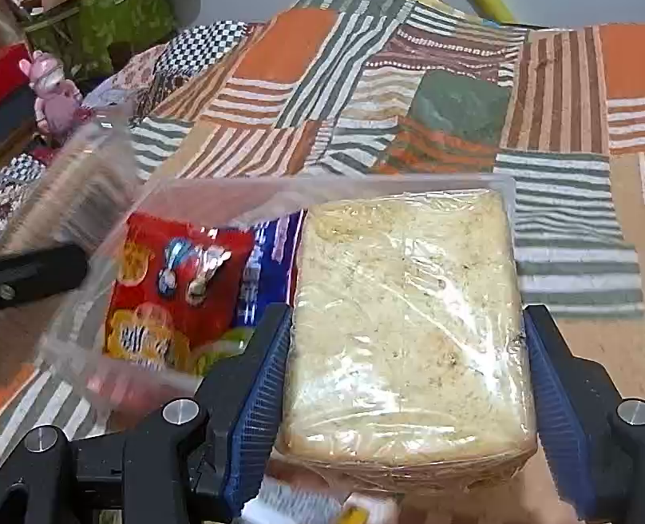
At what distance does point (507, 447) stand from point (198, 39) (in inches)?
45.64

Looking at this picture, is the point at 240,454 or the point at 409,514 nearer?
the point at 240,454

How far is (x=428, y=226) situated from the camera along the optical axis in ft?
0.41

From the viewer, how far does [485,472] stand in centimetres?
9.8

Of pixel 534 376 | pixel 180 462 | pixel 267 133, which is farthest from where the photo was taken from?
pixel 267 133

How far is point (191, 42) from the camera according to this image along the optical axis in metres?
1.06

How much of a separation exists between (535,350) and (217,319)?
209 millimetres

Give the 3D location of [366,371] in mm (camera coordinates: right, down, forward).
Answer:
(9, 24, 105)

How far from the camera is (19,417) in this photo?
312 mm

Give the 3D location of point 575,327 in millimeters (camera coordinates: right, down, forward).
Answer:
(142, 41, 255)

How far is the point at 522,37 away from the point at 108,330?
28.36 inches

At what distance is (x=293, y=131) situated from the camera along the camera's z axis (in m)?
0.59

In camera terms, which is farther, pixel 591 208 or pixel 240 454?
pixel 591 208

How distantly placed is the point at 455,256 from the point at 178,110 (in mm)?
656

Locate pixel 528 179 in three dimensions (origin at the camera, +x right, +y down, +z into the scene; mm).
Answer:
(205, -81, 459)

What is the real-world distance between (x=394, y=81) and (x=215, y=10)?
4.702 feet

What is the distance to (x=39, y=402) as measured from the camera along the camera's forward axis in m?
0.32

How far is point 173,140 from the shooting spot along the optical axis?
638 millimetres

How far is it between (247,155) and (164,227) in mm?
317

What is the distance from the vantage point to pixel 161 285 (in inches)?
10.97

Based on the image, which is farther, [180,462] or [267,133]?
[267,133]

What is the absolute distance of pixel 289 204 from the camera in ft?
1.02

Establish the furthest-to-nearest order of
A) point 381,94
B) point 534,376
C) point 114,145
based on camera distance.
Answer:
point 381,94
point 114,145
point 534,376
